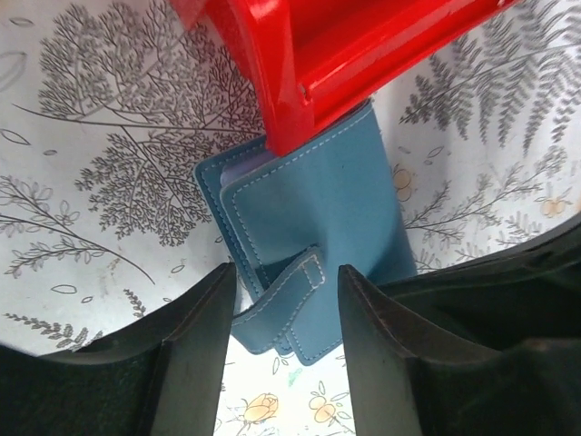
range to the table seen at (34, 109) ... 0.134 m.
the wallet seen at (333, 209) observed depth ... 0.156 m.
the spot at (388, 235) observed depth ... 0.173 m.
the spot at (35, 290) depth (from camera) ... 0.150 m.
